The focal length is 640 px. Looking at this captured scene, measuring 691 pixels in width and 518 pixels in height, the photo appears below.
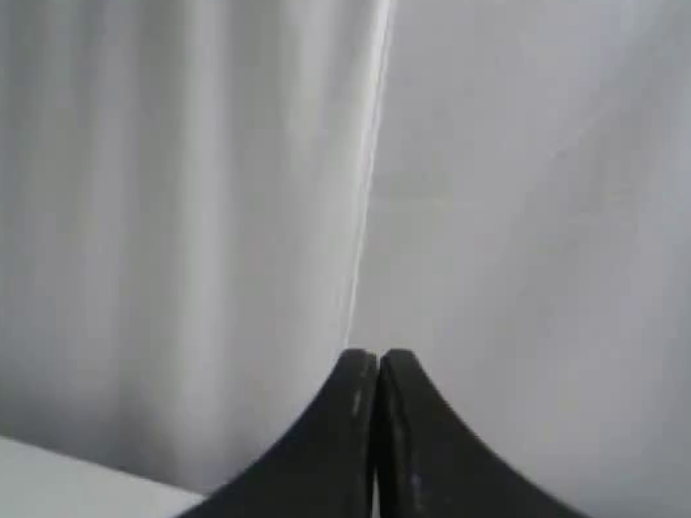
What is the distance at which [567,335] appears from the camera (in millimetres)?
757

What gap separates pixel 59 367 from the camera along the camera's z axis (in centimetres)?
100.4

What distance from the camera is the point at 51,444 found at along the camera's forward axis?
3.361ft

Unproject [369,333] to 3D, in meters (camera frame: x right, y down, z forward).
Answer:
(0.031, 0.099, 0.856)

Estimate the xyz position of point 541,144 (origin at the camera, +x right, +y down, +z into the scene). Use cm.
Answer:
(22.9, -13.5, 74.6)

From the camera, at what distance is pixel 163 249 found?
911 mm

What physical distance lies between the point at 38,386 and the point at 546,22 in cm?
89.1

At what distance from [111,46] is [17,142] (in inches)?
9.22

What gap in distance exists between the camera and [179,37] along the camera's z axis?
795 millimetres

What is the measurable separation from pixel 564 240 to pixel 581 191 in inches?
2.38

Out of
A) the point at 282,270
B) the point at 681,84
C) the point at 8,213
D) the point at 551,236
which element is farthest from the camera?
the point at 8,213

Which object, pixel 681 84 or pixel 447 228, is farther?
pixel 447 228

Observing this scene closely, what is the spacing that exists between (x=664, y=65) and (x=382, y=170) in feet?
1.107

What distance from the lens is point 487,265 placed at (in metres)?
0.788

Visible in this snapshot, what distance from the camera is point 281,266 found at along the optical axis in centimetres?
85.1

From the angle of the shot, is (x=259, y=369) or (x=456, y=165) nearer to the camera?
(x=456, y=165)

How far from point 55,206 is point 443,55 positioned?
600mm

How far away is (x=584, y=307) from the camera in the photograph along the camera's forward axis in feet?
2.449

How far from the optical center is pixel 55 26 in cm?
87.9

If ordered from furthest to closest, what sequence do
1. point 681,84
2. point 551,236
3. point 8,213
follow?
1. point 8,213
2. point 551,236
3. point 681,84

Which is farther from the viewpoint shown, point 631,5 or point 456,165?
point 456,165

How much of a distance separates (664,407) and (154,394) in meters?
0.676

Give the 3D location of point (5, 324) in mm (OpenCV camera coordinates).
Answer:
(-526, 101, 1030)
